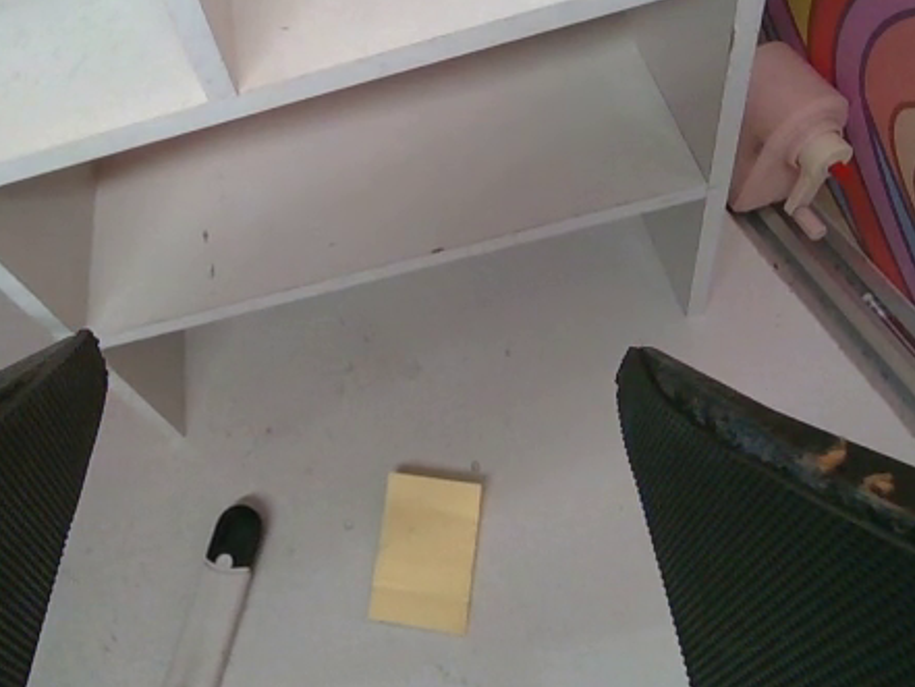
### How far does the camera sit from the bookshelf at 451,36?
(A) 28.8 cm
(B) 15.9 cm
A

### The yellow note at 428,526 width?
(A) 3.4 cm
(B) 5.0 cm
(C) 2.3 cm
B

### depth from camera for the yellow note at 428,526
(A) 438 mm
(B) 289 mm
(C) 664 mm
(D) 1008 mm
A

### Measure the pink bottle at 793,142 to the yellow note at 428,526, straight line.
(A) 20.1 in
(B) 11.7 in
B

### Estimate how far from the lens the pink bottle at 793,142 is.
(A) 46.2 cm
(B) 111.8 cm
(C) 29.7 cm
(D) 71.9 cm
A

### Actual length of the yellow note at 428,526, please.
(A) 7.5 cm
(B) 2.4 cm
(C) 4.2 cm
A

